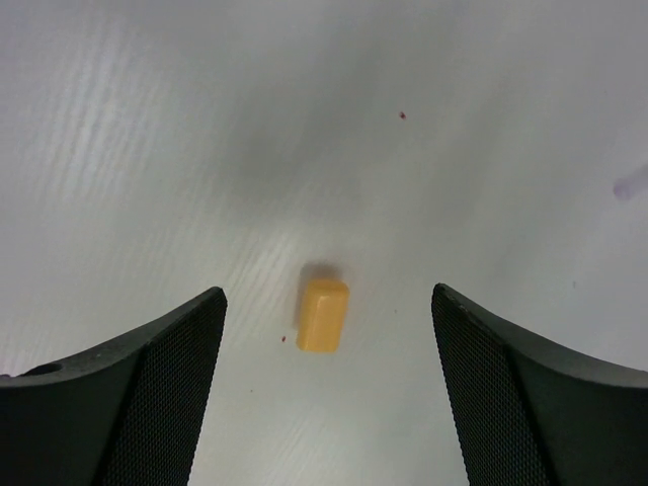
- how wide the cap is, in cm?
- It's about 2.4 centimetres across.
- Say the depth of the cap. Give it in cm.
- It's 20.8 centimetres away.
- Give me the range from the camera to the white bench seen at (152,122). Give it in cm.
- 17.1 centimetres or so.
